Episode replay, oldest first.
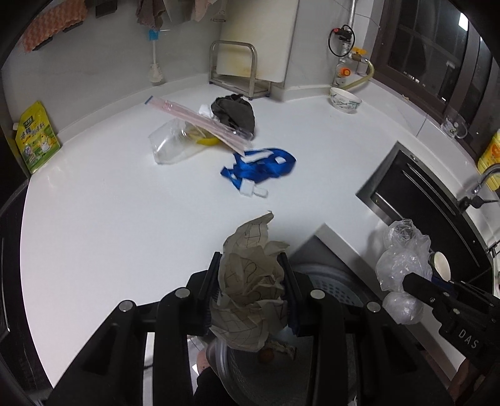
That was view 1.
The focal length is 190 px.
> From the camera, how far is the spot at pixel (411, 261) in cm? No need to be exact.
13
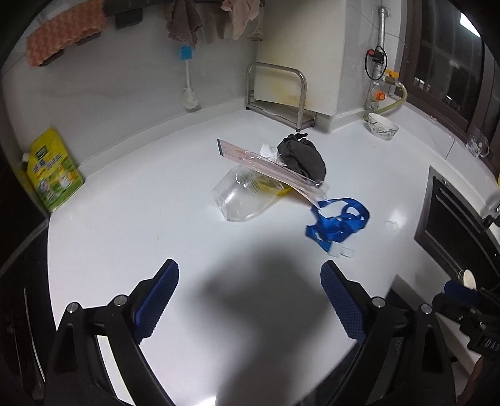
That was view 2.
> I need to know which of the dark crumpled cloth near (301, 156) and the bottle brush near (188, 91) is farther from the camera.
bottle brush
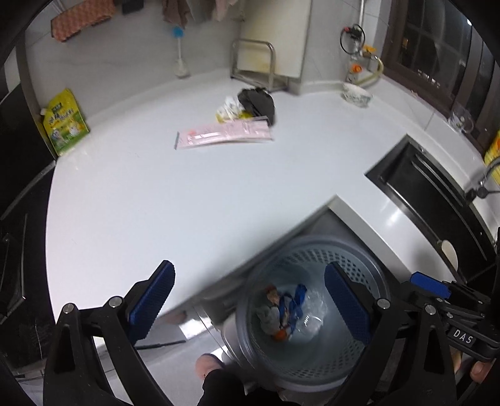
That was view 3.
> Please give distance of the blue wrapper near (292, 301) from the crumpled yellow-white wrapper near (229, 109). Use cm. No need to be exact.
50
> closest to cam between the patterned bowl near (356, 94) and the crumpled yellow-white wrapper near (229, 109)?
crumpled yellow-white wrapper
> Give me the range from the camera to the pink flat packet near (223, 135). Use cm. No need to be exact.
34
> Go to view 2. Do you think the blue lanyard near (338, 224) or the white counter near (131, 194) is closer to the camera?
blue lanyard
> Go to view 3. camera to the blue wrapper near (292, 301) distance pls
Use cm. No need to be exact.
46
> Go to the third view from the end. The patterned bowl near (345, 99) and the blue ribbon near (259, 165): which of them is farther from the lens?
patterned bowl
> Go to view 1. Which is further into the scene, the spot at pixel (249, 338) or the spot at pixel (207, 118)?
spot at pixel (207, 118)
